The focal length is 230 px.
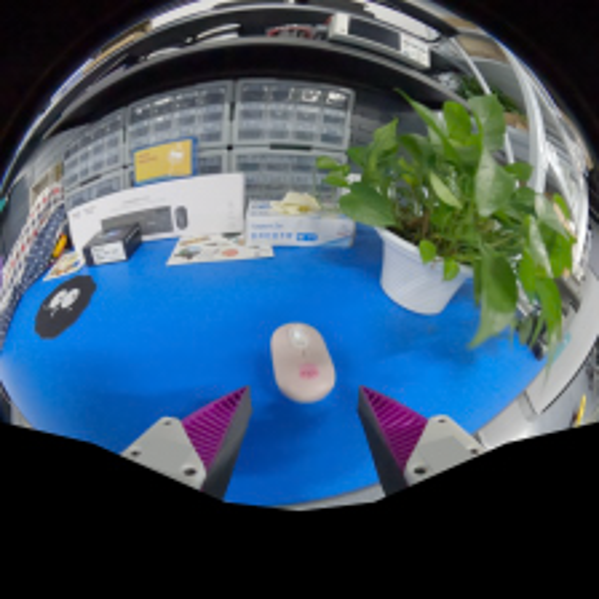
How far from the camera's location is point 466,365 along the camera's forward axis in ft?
0.84

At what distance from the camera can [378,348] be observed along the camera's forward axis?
0.28 m

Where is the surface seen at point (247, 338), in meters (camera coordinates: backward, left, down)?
(-0.276, 0.064, 0.048)

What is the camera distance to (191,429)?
0.09m

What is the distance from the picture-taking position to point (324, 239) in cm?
47.7

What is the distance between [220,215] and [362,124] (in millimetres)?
541

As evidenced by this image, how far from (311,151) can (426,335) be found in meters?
0.48

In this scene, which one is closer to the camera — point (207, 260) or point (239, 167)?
point (207, 260)

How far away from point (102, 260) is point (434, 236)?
0.64m

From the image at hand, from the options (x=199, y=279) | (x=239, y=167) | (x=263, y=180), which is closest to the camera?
(x=199, y=279)

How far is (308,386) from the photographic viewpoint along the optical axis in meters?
0.20

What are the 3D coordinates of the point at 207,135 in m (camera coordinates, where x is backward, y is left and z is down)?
(-0.409, 0.215, -0.379)

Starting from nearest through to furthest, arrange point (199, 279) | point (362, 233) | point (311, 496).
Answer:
point (311, 496) < point (199, 279) < point (362, 233)

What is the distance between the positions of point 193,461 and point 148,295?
33.1 cm

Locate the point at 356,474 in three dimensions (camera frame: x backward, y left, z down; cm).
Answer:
(-15.6, -5.0, 15.3)

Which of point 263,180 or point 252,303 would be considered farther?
point 263,180

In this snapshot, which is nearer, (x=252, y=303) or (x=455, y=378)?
(x=455, y=378)

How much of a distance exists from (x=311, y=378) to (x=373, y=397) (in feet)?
0.25

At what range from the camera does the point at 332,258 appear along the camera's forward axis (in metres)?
0.46

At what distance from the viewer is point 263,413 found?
20.2 centimetres

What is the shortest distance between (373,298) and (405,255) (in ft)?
0.32

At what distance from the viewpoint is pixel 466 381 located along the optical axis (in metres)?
0.23

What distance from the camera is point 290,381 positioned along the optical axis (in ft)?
0.66
